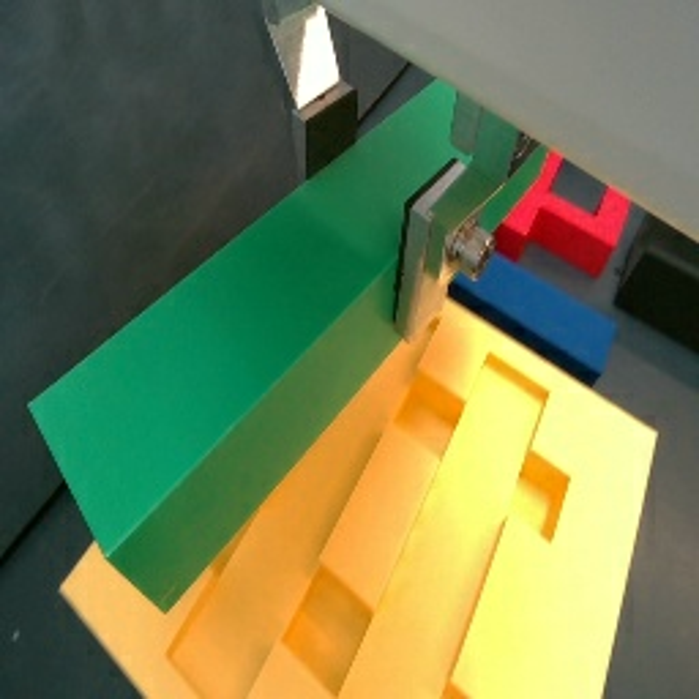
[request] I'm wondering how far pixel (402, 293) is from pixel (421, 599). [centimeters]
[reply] 14.1 cm or so.
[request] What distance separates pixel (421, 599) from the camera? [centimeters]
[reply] Approximately 21.3 cm.
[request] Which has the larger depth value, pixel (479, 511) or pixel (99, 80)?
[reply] Pixel (99, 80), I'd say.
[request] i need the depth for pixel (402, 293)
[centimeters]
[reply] Looks like 12.2 cm.
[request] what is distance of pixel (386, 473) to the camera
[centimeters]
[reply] Approximately 23.1 cm.
